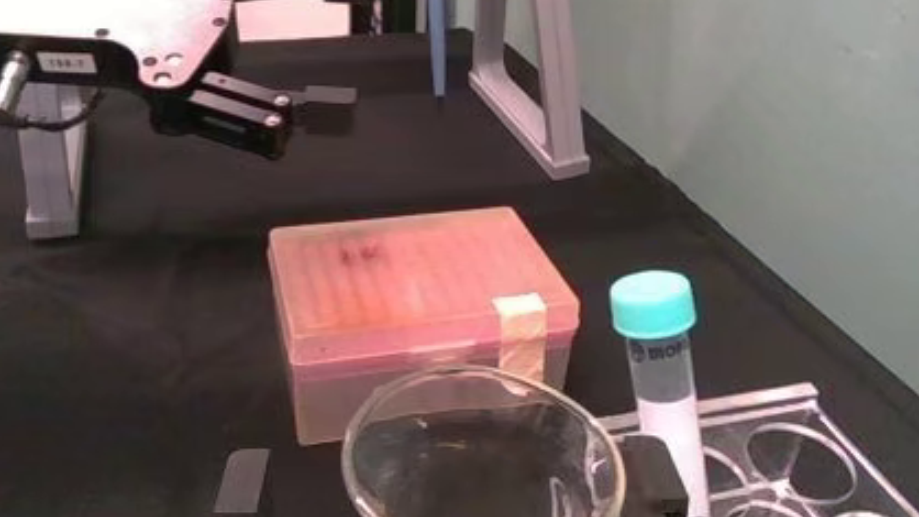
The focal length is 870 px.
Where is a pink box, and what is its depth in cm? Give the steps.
Position in the image: (388, 300)
Endpoints: (283, 338), (570, 291)
Apparent size = √((570 - 283)² + (338 - 291)²) = 291 px
Real size ≈ 11.7 cm
Distance = focal length · real size / apparent size = 870 · 11.7 / 291 = 35.0 cm
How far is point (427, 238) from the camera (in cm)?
38.5
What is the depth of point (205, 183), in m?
0.53
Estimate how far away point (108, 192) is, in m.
0.52
